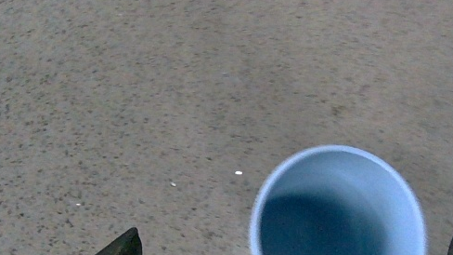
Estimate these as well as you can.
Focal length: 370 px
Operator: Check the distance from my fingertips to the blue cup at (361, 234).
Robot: around 4.8 in
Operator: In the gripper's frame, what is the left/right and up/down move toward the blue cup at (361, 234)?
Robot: right: 2.0 in; down: 2.8 in
